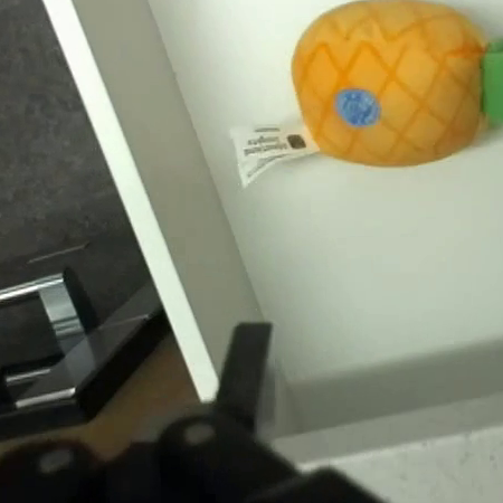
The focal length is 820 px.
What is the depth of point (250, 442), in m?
0.115
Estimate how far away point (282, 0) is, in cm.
44.5
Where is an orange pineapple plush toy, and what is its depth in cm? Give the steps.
Position in the image: (405, 82)
Opposite edges: (459, 12), (459, 150)
Size in the image = 150 - 12 = 138 px
Physical size ~ 6.5 cm
Distance from the camera = focal length * physical size / size in the image = 820 * 6.5 / 138 = 38.6 cm
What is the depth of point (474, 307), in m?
0.478
